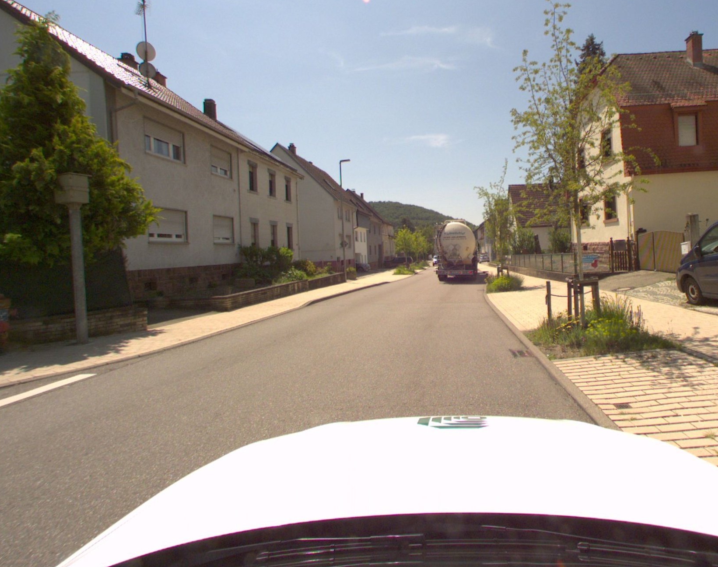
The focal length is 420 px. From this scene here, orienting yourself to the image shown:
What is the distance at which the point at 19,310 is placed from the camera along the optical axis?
31.3 feet

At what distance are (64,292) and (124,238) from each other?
193 cm

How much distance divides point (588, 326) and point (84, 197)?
9634mm

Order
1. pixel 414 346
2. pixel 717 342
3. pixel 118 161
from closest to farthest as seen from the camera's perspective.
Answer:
pixel 717 342
pixel 414 346
pixel 118 161

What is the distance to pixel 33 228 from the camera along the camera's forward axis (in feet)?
31.6

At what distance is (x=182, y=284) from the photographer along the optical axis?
18160 millimetres

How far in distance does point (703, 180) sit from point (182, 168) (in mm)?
21293

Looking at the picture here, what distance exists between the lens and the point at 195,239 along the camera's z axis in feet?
62.6

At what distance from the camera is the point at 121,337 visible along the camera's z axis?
10.3 meters

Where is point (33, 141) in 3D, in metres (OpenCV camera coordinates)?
(-6.53, -2.94, 10.22)

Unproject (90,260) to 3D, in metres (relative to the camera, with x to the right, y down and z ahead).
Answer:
(-5.38, -0.51, 10.18)

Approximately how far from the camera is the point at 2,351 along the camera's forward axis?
888cm

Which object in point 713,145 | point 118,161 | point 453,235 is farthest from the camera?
point 453,235

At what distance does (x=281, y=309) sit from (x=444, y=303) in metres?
5.48

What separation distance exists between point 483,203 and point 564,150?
1329 cm

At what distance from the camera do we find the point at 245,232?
2311cm

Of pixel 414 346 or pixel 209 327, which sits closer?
pixel 414 346

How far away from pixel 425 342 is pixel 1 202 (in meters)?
8.02

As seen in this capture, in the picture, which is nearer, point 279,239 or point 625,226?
point 625,226

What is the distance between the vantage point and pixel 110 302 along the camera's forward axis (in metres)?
10.6

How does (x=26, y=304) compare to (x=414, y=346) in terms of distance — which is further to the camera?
(x=26, y=304)

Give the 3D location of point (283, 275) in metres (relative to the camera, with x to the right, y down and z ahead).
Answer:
(-3.46, -0.46, 22.29)

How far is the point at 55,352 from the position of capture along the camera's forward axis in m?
8.87
